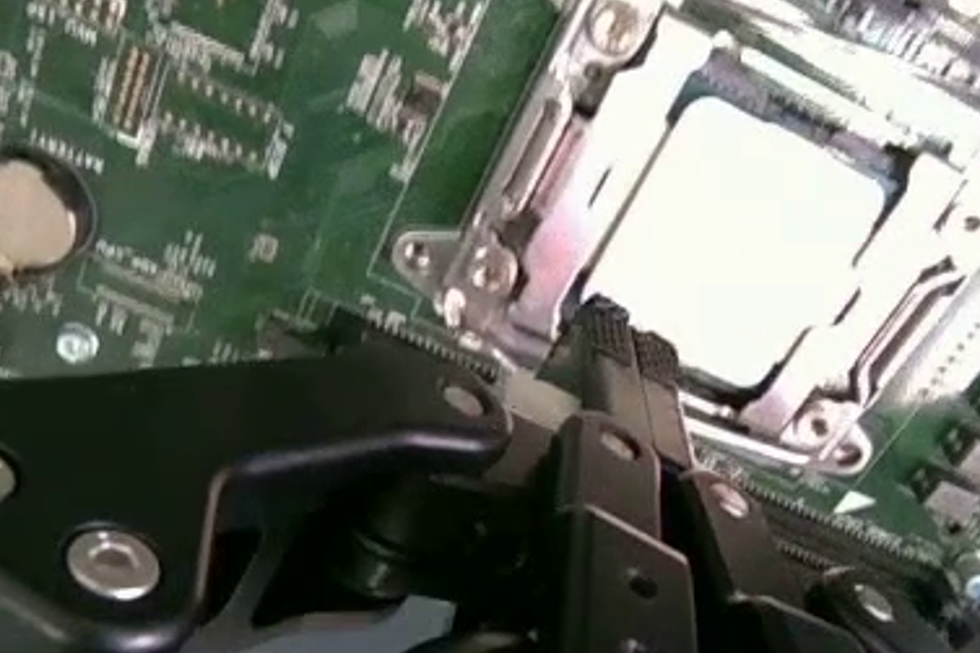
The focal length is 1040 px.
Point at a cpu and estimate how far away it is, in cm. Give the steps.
Location: (757, 245)
Edge pixels: (638, 188), (841, 306)
Apparent size = √((841 − 638)² + (306 − 188)²) = 235 px
Actual size ≈ 4.3 cm
Distance from the camera = focal length × actual size ÷ apparent size = 1040 × 4.3 ÷ 235 = 19.0 cm
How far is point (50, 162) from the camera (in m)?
0.178
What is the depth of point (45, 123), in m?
0.176
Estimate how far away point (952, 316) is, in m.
0.189
